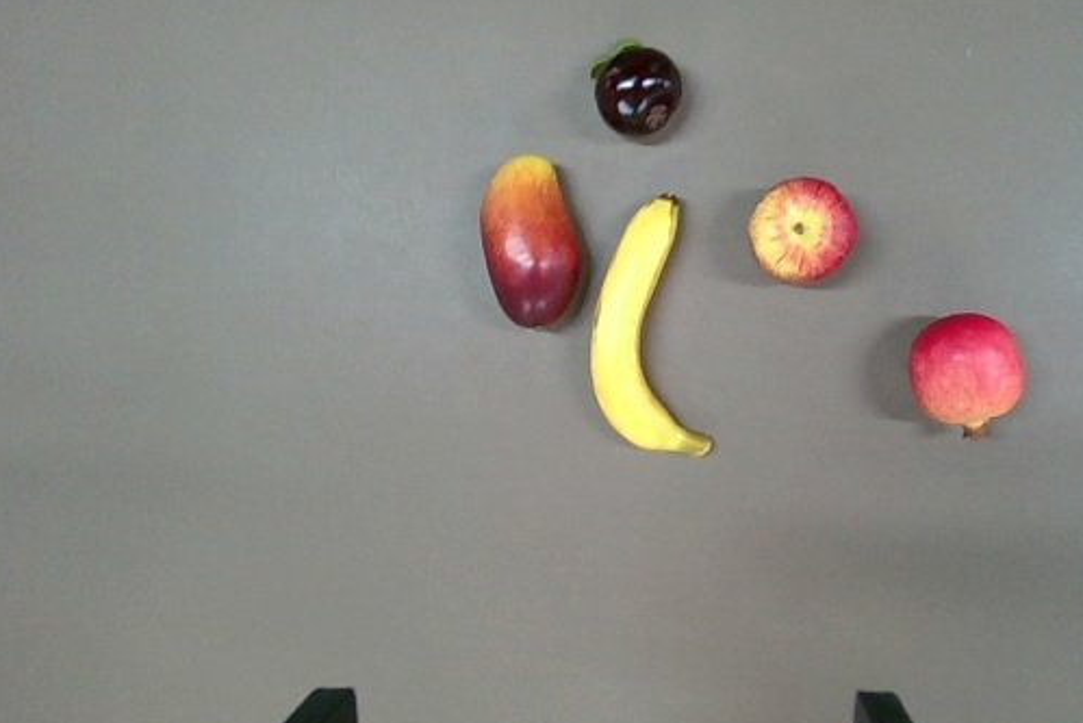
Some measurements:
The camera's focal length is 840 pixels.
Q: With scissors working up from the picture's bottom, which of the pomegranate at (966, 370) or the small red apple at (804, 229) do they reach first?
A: The pomegranate
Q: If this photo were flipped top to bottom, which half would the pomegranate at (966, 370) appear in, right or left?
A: Right
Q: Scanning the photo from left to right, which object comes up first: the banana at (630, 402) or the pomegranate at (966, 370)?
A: The banana
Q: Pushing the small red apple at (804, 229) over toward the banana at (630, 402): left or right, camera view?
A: Left
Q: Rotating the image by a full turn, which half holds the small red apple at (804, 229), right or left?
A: Right
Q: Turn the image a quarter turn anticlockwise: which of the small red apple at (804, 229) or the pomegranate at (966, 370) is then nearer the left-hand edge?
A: The small red apple
